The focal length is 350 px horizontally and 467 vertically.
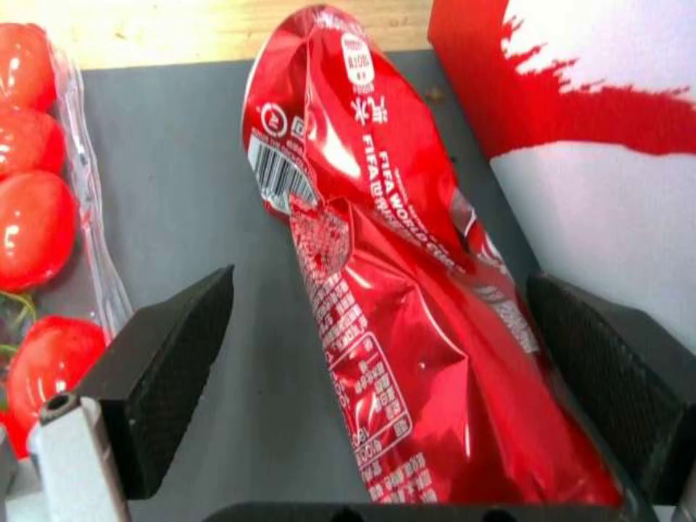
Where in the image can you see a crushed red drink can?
(363, 218)

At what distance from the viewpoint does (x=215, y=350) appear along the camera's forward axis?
10.6 centimetres

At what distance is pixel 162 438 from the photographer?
0.261ft

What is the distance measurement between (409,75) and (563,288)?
4.49 inches

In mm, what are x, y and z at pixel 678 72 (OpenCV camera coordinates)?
(58, -26, 63)

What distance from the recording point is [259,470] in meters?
0.116

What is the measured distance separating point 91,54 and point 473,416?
0.225 meters

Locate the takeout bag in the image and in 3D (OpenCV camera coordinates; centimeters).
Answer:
(602, 146), at (6.0, -2.1, 8.3)

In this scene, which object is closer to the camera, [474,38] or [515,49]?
[515,49]

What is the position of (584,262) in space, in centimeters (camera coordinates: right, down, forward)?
(6.6, 0.0, 9.9)

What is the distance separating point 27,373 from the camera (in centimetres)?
10.2

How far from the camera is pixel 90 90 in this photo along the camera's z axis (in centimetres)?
17.3

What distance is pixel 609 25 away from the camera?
74mm

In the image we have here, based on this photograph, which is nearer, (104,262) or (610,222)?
(610,222)

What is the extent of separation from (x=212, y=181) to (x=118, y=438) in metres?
0.104

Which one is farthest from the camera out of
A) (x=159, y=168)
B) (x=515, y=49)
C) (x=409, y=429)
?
(x=159, y=168)

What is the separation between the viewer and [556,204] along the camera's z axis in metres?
0.105

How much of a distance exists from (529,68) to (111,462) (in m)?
0.128

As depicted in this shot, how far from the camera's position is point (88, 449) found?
0.201 ft
